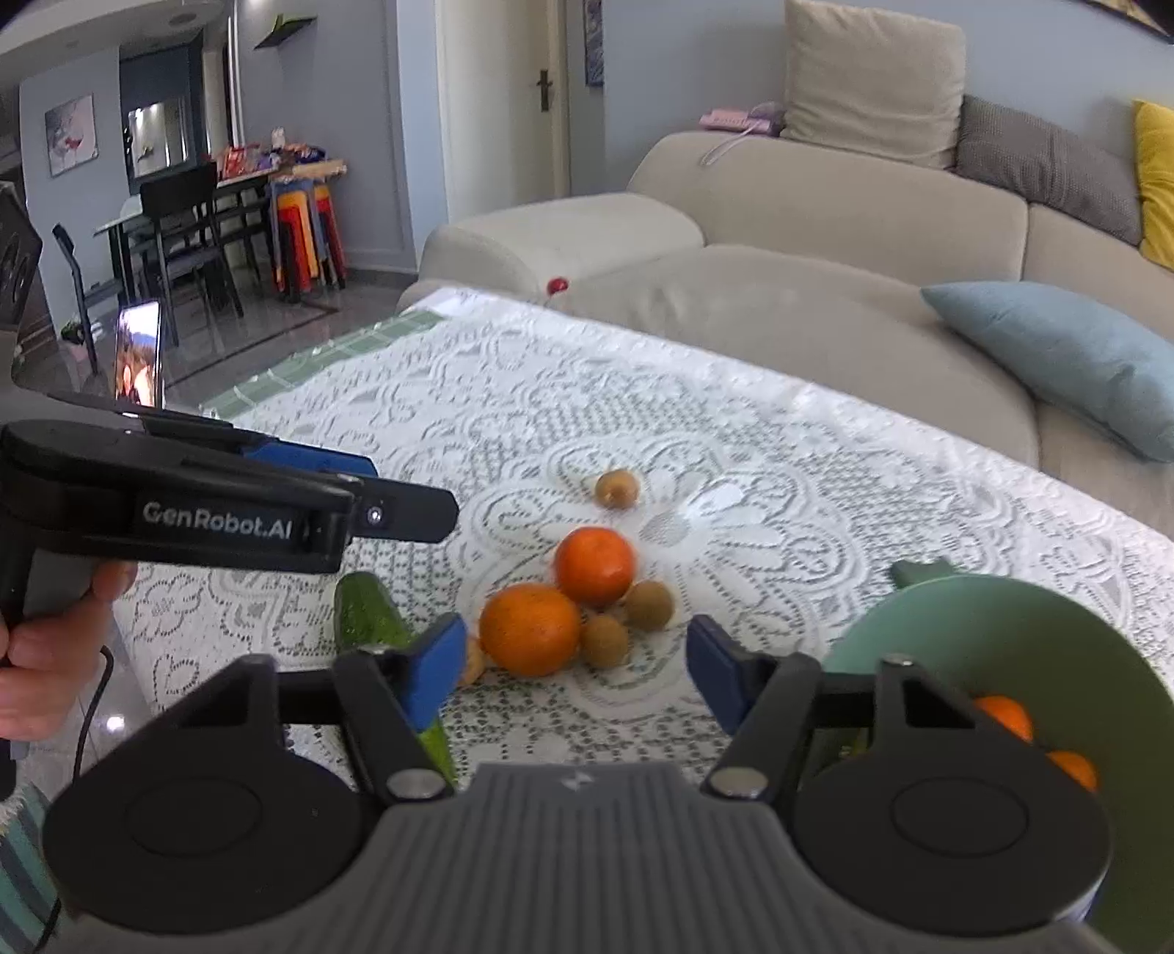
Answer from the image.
Suppose a calibration error shifted a marker from the cucumber to the phone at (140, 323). In which direction is the shift, left or right?
Left.
Suppose someone exchanges the positions of the phone and the orange at (527, 627); where would the orange at (527, 627) sit relative to the phone in the photo, right or left?
Left.
A graduated filter darkens the photo progressively toward its bottom edge. Which of the phone or the orange at (527, 627) gets darkened more?
The orange.
From the middle of the image, which direction, left or right, should a sideways sweep go so that it meets the cucumber on its way to the border?
Left.
Which side should I shove the green bowl at (1021, 641) from, left or right, so it slides out of the frame across the closer side edge?
Left.
If this picture were rotated 90 degrees counterclockwise, which of the cucumber or the phone would be further left?
The phone.
